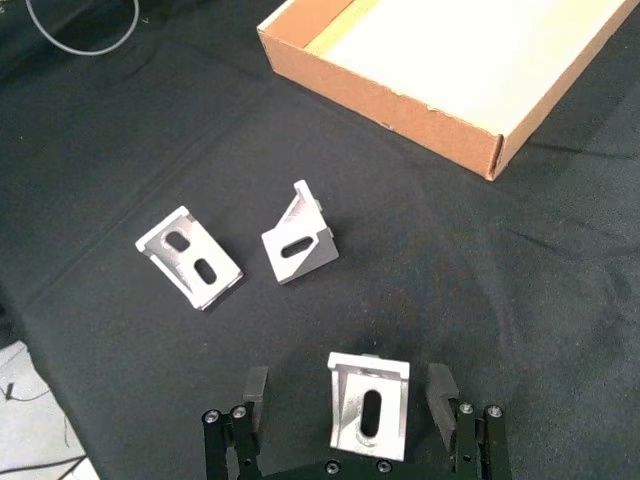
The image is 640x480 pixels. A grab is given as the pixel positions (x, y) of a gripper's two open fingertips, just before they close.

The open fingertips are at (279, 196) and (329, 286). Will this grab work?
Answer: Yes

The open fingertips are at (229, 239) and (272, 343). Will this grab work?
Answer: No

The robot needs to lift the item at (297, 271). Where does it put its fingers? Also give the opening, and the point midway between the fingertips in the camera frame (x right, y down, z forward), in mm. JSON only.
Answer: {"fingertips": [[291, 186], [330, 291]], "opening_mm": 76, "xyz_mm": [-6, -4, 237]}

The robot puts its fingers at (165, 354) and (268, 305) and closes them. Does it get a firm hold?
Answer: No

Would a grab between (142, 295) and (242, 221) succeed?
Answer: Yes

